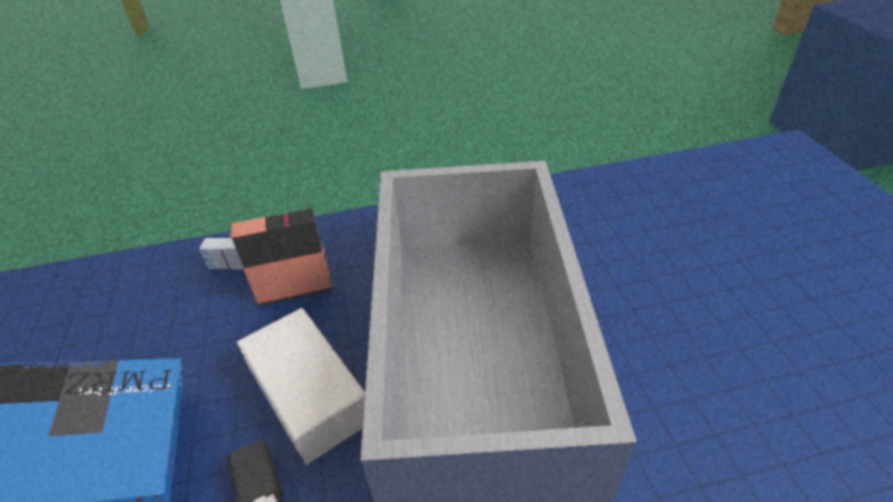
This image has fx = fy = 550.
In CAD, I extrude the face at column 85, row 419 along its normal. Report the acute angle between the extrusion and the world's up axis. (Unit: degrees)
18

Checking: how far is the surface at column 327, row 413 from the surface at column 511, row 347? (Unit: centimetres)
11

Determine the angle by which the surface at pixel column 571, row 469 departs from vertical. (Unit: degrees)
0

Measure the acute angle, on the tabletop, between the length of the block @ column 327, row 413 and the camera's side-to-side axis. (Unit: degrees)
53

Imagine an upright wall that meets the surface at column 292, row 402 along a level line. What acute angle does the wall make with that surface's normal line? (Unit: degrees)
0

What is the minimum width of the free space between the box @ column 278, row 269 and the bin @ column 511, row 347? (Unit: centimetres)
4

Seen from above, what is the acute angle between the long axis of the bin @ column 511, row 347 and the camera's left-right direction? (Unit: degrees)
87

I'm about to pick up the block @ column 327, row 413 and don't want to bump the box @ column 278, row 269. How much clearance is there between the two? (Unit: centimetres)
3

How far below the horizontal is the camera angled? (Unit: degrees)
42

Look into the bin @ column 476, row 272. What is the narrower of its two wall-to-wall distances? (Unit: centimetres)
9

